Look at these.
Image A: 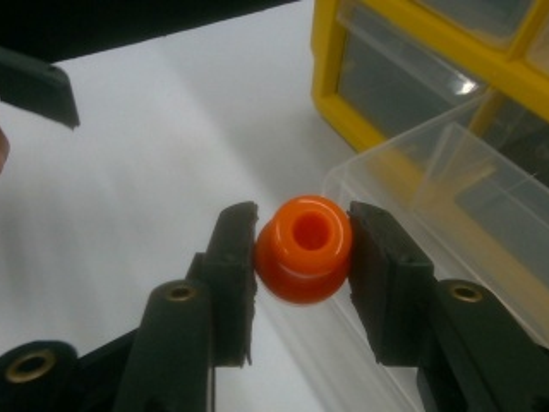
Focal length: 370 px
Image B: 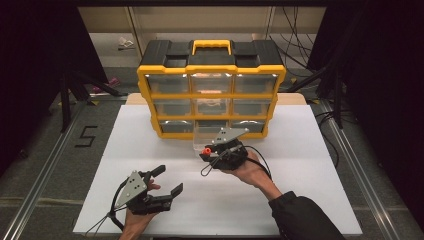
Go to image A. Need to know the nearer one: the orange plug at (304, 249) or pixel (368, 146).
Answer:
orange plug at (304, 249)
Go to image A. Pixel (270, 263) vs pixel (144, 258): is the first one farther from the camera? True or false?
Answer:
False.
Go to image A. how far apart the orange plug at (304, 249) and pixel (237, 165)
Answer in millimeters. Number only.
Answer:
223
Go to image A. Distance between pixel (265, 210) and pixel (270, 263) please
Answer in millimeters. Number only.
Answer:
188
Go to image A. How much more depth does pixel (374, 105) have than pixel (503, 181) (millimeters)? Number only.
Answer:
108
